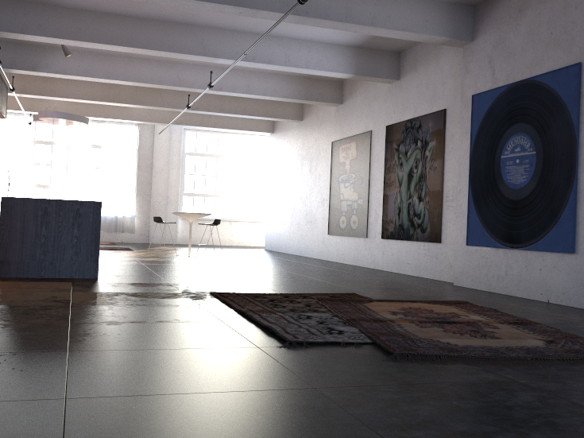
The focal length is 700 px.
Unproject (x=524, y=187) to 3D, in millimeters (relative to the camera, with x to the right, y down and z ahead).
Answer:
(2853, -389, 8469)

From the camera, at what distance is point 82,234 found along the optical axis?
8.86 metres

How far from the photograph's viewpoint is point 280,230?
19698mm

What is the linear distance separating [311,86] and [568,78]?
8.04 metres

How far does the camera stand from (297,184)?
60.3 feet

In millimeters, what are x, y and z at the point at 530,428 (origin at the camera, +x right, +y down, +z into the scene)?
(947, 830, 2752)

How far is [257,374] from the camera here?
142 inches

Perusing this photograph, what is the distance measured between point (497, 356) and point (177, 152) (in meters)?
19.5

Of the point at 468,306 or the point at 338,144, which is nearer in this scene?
the point at 468,306

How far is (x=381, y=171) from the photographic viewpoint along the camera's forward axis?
1321 centimetres

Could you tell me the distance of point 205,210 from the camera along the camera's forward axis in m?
23.4

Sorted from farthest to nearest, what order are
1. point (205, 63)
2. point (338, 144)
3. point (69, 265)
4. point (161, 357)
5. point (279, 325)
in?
point (338, 144) > point (205, 63) > point (69, 265) > point (279, 325) > point (161, 357)

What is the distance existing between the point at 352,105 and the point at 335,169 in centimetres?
156

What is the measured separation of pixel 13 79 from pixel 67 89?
5.78 feet

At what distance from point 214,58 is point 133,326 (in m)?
7.46

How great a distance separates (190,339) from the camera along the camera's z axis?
462cm

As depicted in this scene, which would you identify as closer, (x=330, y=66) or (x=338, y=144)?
(x=330, y=66)

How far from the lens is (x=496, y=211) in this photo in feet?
29.7

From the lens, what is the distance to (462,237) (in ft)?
32.4

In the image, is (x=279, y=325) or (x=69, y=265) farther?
(x=69, y=265)

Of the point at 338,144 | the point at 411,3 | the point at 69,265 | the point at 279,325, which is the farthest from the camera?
the point at 338,144

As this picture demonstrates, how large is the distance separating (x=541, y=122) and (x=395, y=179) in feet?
15.0

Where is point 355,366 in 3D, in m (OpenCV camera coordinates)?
(0.35, 0.81, 3.90)
